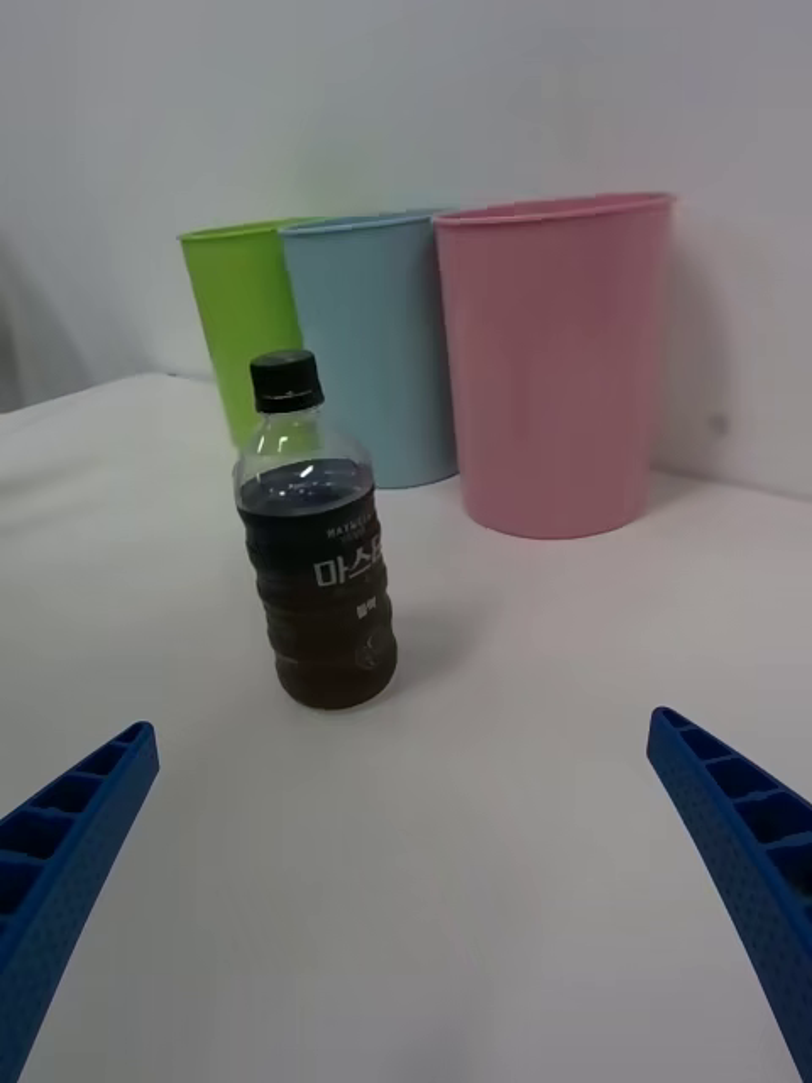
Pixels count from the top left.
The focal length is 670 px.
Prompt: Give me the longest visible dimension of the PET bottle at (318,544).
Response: 18.3 centimetres

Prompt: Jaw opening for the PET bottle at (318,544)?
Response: 6.5 centimetres

